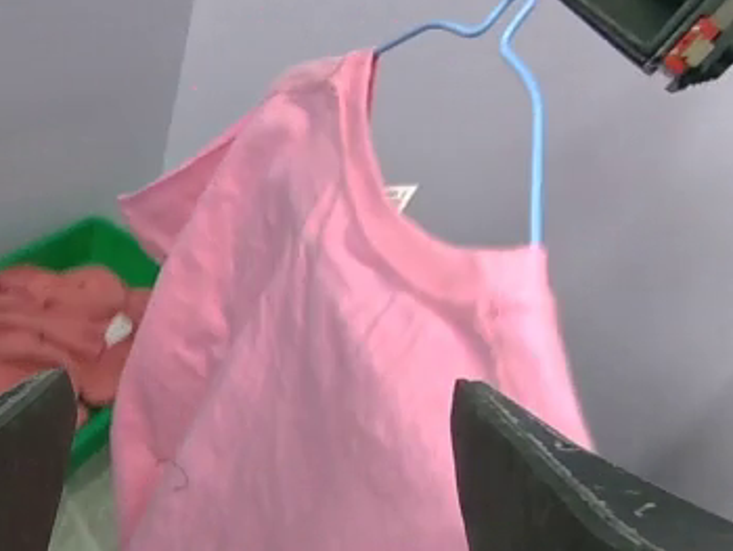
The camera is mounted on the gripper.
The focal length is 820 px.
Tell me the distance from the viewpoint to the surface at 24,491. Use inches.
4.7 inches.
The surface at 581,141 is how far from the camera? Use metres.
0.817 metres.
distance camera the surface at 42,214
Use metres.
0.967 metres.
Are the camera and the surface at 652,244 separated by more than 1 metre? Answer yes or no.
No.
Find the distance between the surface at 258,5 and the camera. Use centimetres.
95.0 centimetres.
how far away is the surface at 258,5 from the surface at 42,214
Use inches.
14.1 inches.
